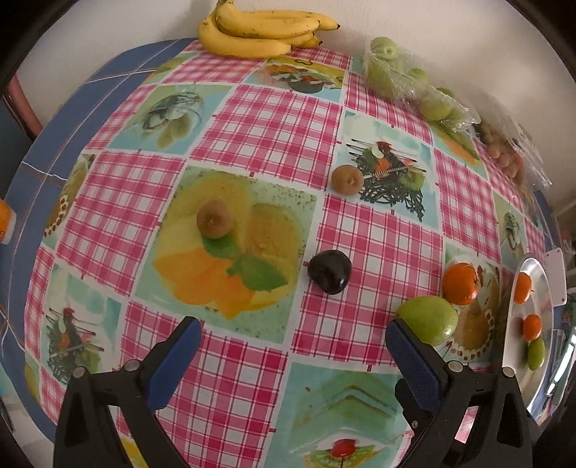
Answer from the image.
Input: Is there more horizontal room between the orange at [460, 285] and the right edge of the photo than between it and the left edge?
Output: No
Input: The arm must reach the small brown fruit at [215, 220], starting from the orange at [460, 285]; which direction across the image is that, right or left?
Output: Left
Input: If the arm is centered on the green fruit at [431, 315] and needs to be centered on the small brown fruit at [215, 220], does it move right or left in the camera view?
Output: Left
